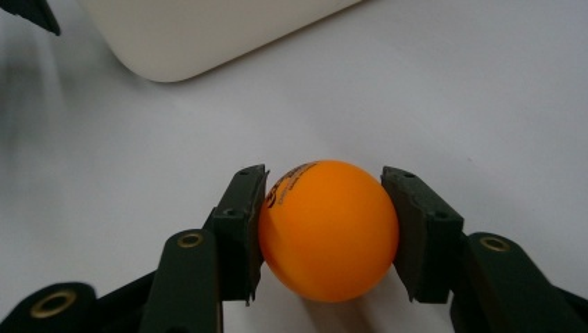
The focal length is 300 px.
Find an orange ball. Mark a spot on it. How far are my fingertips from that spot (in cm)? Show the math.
Where the fingertips would meet: at (317, 183), depth ≈ 11.2 cm
Orange ball: at (327, 215), depth ≈ 6.4 cm
Ahead = object depth − fingertip depth = 6.4 − 11.2 = -4.8 cm
Right of the fingertips ≈ -0.2 cm
Down from the fingertips ≈ 0.4 cm
Distance = √(ahead² + right² + down²) = √((-4.8)² + (-0.2)² + 0.4²) = 4.8 cm
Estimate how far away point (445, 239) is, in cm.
6.3
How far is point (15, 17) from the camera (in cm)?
25.8
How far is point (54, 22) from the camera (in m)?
0.146
